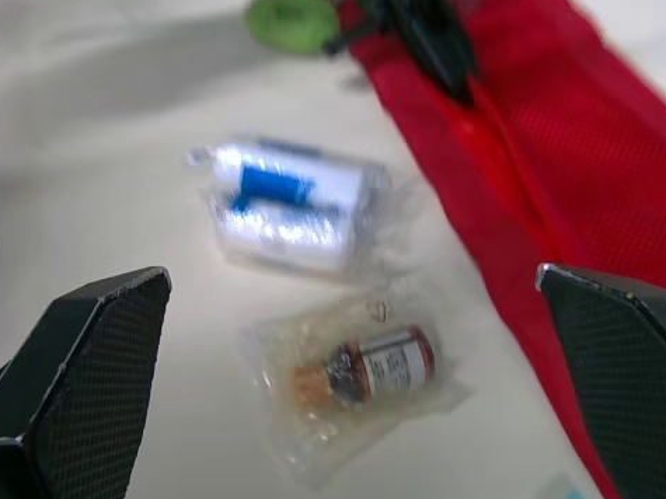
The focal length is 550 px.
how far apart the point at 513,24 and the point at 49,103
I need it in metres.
0.336
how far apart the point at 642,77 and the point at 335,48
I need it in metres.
0.225
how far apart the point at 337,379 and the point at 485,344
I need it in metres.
0.077
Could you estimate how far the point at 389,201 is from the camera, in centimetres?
32.3
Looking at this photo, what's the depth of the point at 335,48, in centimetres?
37.5
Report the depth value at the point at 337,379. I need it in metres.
0.251
